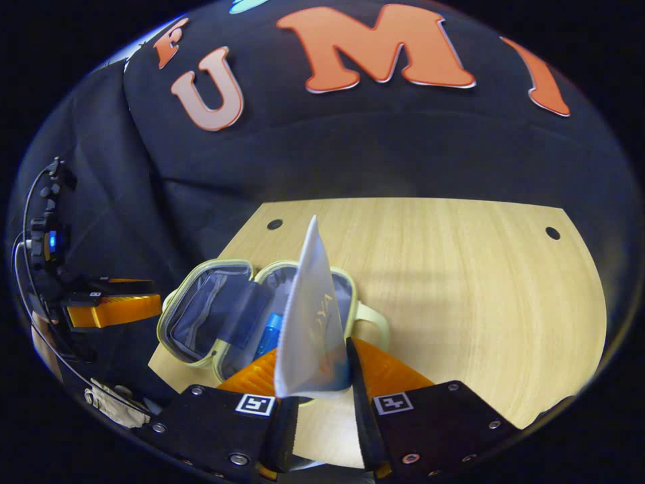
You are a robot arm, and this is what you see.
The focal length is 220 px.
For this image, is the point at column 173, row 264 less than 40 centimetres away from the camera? nope
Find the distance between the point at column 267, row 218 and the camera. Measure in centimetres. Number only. 72.6
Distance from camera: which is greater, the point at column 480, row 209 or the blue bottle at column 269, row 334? point at column 480, row 209
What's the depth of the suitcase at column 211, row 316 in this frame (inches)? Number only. 15.8
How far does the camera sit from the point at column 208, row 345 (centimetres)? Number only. 34.4
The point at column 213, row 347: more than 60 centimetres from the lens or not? nope
